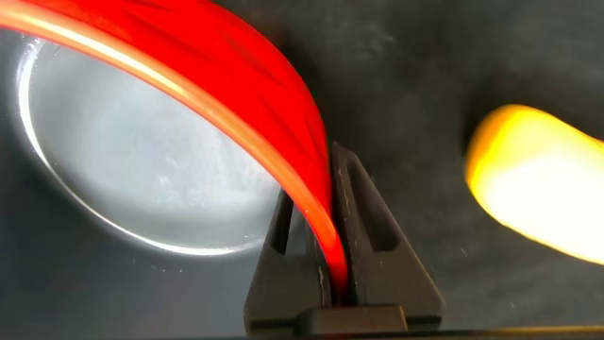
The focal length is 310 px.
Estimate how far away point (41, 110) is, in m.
0.121
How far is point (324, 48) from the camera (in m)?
0.141
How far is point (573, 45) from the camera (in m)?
0.143
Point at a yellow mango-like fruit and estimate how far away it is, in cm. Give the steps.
Position in the image: (533, 160)
Opposite edges: (523, 234), (568, 125)
Size in the image = sqrt((568 - 523)^2 + (234 - 125)^2) = 118 px
Physical size: about 5.5 cm
Distance from the camera = focal length * physical size / size in the image = 310 * 5.5 / 118 = 14.4 cm
